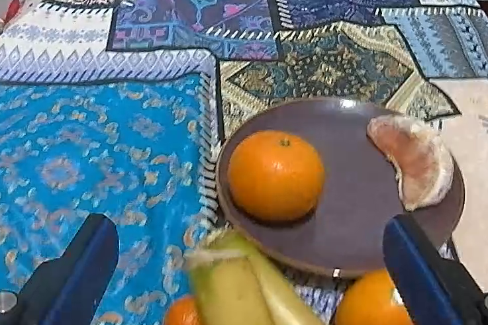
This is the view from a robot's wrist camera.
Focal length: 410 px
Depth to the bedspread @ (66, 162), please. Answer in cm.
29.9
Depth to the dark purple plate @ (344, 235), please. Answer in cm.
27.5
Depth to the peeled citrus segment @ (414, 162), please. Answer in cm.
30.6
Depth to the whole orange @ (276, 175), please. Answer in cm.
26.0
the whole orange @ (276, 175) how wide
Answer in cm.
6.6
